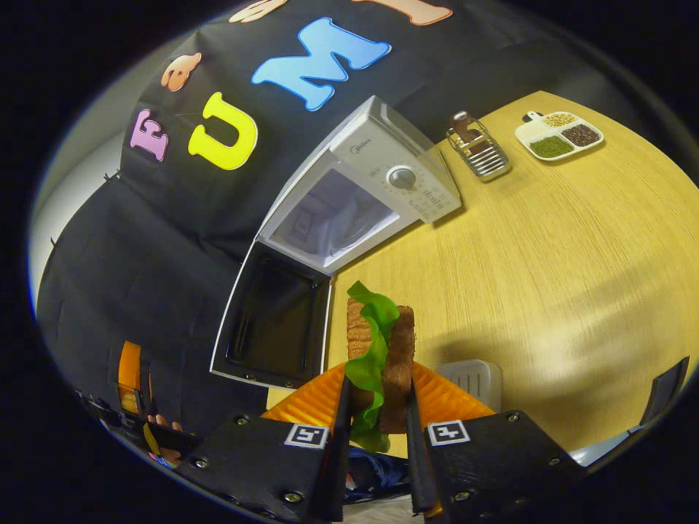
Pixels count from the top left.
(1) Is the point at column 301, row 148 at a shallower depth than the point at column 531, row 159?
Solution: No.
(2) Between the point at column 204, row 219 and the point at column 332, row 268, which is further from where the shot was taken?
Solution: The point at column 204, row 219.
(3) I want to know how far the point at column 212, row 148 is from the camera. Use m.
Solution: About 0.668 m.
(4) The point at column 239, row 186 is it farther from camera than the point at column 477, row 143?
Solution: Yes.
(5) Calculate the distance from the point at column 531, row 159 to the point at column 301, row 148. Use m.
Solution: About 0.641 m.
(6) How far is the point at column 239, row 186 to the point at column 477, row 143? Use m.
Solution: About 0.840 m.
